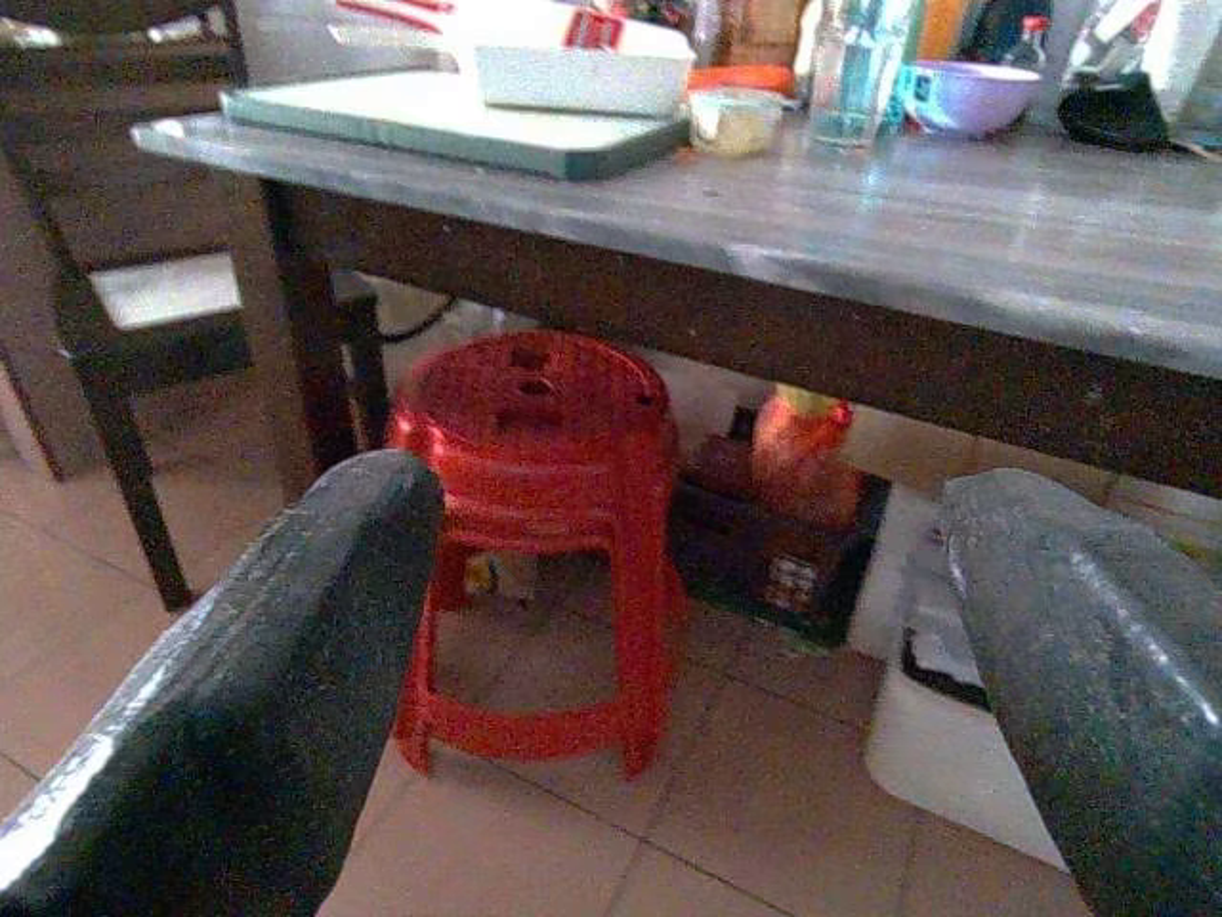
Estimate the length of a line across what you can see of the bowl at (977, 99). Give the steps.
Physical size ≈ 11.2 cm
Opposite edges: (905, 94), (1029, 104)
Size in the image = sqrt((1029 - 905)^2 + (104 - 94)^2) = 124 px
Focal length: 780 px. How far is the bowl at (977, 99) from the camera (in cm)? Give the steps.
Distance from the camera = focal length * physical size / size in the image = 780 * 11.2 / 124 = 70.5 cm
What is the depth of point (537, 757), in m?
0.82
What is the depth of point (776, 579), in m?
1.05
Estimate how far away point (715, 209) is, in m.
0.48
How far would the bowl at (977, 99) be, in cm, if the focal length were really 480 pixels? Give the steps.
Distance from the camera = focal length * physical size / size in the image = 480 * 11.2 / 124 = 43.4 cm
